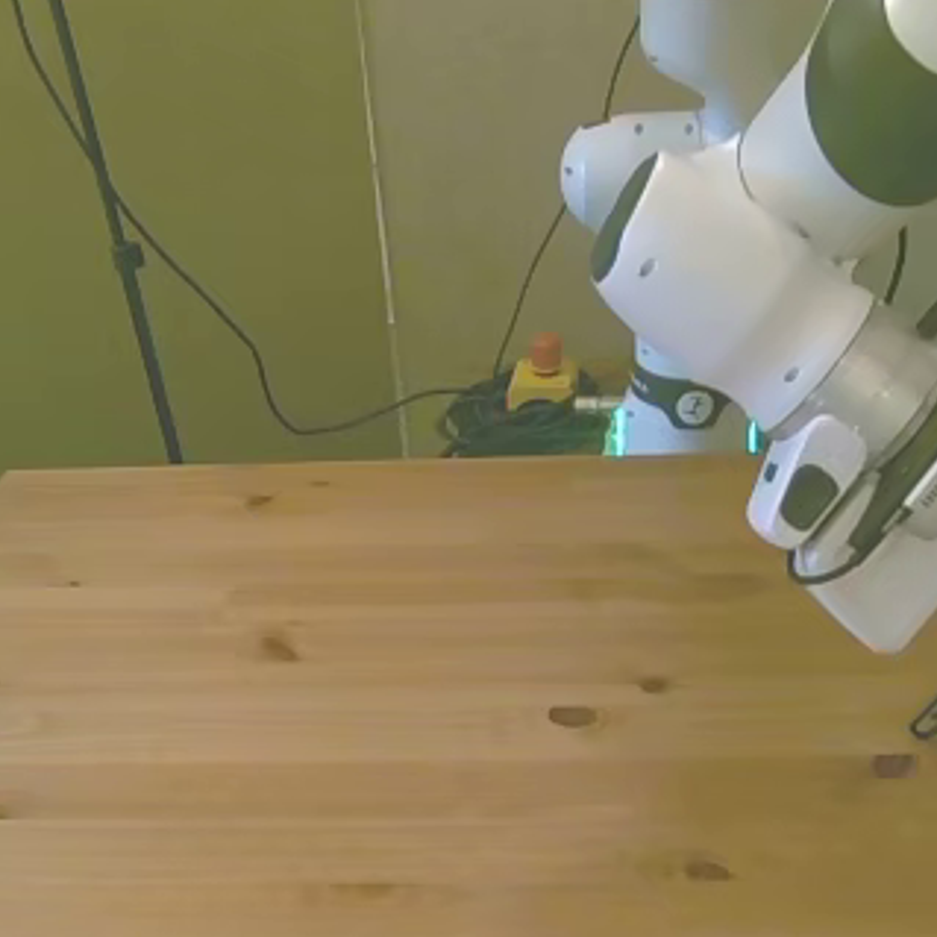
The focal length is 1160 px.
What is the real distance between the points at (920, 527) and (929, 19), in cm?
23.5
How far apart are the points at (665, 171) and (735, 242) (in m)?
0.050
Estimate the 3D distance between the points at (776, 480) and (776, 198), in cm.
14.0
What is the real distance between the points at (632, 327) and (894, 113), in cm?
15.2
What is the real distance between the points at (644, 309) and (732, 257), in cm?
4.8
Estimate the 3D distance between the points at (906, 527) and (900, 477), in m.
0.025
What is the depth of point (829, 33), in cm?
52.1
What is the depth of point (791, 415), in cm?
57.0
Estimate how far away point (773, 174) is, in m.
0.573
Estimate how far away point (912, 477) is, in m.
0.584
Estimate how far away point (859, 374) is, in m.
0.550
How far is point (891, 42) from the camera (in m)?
0.505
